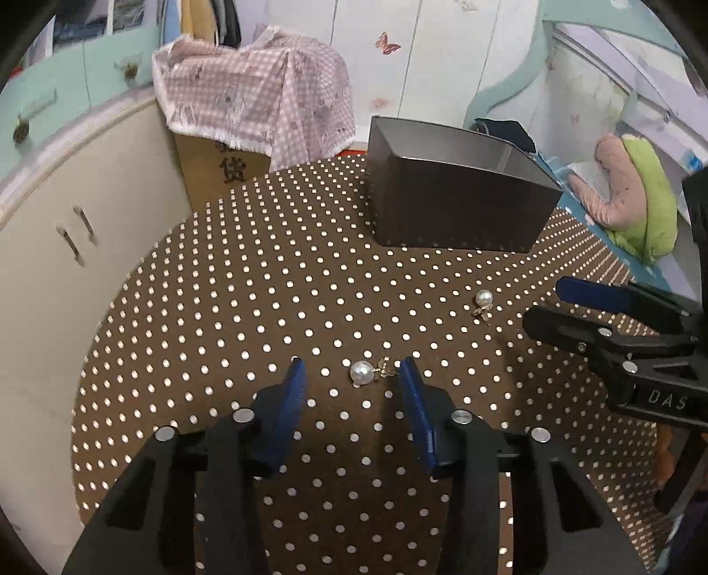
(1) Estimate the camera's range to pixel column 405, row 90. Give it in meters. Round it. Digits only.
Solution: 1.13
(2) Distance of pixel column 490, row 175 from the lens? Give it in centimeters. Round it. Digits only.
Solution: 15
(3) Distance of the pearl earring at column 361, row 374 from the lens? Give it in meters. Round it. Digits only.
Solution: 0.12
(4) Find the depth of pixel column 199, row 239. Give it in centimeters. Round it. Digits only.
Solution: 18
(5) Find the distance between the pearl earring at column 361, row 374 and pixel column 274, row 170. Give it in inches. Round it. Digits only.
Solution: 27
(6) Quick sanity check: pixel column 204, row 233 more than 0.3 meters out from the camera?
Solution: Nope
